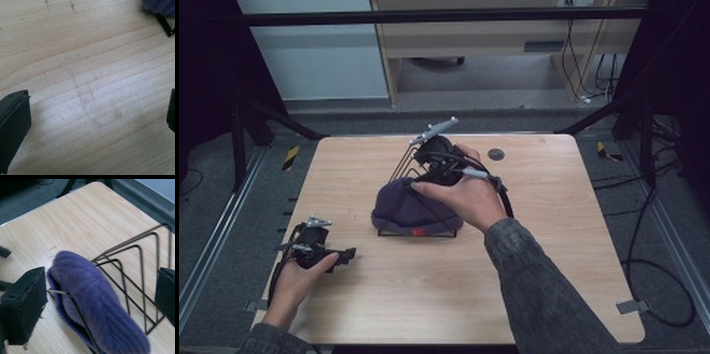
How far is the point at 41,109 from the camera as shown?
115 mm

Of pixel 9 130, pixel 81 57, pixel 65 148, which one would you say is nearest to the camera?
pixel 9 130

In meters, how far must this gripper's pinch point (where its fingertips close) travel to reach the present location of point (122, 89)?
0.03

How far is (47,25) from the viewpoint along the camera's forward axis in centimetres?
13.4

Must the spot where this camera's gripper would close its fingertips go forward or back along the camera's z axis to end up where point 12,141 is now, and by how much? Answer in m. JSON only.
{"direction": "back", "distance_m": 0.042}

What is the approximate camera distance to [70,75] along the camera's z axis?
0.12 meters

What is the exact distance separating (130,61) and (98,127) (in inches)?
2.35

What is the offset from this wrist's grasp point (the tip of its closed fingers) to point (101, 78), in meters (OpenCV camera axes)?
(0.005, -0.015, 0.012)

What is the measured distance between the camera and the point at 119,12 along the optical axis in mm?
146

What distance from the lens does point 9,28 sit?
0.13 metres

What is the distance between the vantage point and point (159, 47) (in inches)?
5.49

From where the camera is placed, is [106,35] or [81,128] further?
[106,35]

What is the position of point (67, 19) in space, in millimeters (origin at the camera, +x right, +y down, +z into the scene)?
(-18, -60, 138)

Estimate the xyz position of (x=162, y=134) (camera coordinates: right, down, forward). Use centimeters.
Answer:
(5.6, 3.5, 11.8)

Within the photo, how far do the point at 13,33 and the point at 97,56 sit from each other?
2.85 inches

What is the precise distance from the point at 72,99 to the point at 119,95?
0.119 ft

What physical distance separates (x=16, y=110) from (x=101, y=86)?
6.8cm

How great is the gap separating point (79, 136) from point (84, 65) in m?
0.05

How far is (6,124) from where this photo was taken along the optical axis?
6.6cm

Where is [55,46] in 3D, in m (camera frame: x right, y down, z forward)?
(-0.026, -0.034, 0.129)

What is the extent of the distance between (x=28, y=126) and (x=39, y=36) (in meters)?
0.08

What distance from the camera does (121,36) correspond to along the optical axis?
0.14m

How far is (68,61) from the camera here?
0.416 ft

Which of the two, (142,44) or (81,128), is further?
(142,44)

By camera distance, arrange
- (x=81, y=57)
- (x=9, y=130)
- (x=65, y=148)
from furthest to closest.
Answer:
(x=81, y=57)
(x=65, y=148)
(x=9, y=130)

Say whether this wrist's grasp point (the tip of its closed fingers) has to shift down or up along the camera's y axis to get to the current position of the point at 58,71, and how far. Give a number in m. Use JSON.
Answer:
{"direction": "up", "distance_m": 0.020}
